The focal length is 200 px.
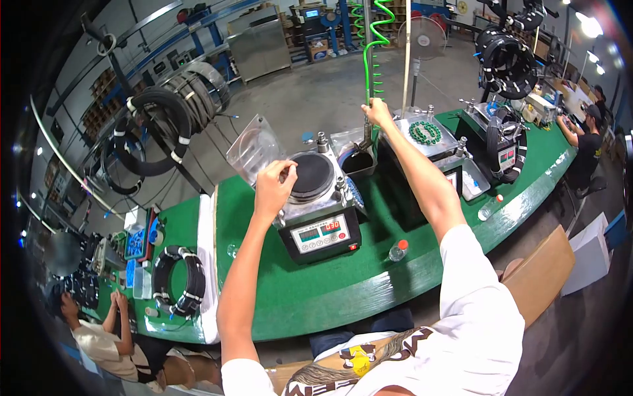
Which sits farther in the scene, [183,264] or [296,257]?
[183,264]

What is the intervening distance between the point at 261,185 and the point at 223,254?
1.611ft

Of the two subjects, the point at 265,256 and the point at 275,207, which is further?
the point at 265,256

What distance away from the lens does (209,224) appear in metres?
0.808

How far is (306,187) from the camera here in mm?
507

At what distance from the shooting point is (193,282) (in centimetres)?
58.5

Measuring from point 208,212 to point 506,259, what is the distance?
2038 millimetres

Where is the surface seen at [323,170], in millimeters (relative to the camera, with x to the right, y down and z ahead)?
(-16, -38, 535)

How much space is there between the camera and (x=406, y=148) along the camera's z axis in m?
0.411

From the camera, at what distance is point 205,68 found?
621 mm

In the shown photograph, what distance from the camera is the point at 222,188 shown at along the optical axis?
91.3 centimetres

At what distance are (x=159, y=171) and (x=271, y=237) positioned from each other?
1.926ft

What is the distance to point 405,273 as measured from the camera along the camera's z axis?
0.571 meters

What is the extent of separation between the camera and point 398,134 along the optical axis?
440mm

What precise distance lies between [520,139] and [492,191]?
269mm

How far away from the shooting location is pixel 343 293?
1.879 feet

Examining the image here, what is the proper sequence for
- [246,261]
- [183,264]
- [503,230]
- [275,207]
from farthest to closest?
1. [183,264]
2. [503,230]
3. [275,207]
4. [246,261]

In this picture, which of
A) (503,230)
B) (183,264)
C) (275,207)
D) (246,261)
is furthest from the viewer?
(183,264)

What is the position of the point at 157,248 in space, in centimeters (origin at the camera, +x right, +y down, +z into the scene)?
(-98.1, 36.2, 79.3)

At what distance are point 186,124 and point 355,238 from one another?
0.716m

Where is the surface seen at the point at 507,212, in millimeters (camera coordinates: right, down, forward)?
(770, 121, 619)

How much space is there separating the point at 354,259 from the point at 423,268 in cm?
23.7
